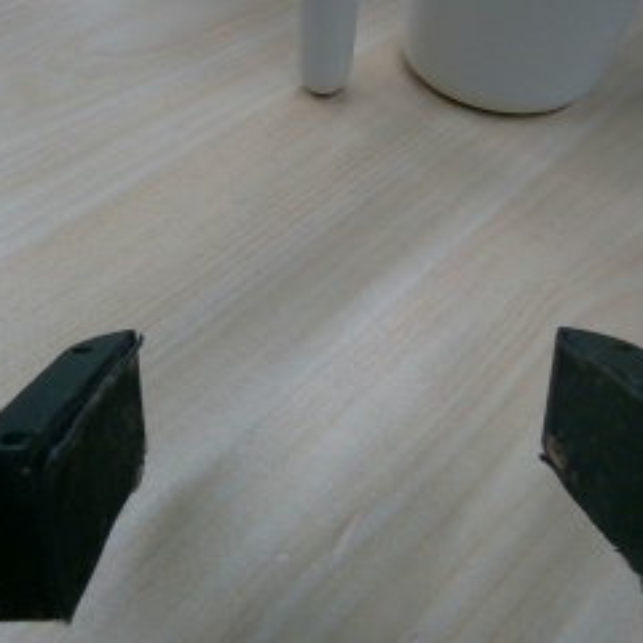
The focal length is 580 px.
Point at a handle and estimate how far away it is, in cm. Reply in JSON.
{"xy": [328, 46], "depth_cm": 18.0}
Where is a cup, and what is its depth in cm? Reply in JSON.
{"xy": [515, 52], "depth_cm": 17.8}
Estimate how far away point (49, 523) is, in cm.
6.6
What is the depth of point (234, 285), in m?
0.153
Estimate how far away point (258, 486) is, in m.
0.123
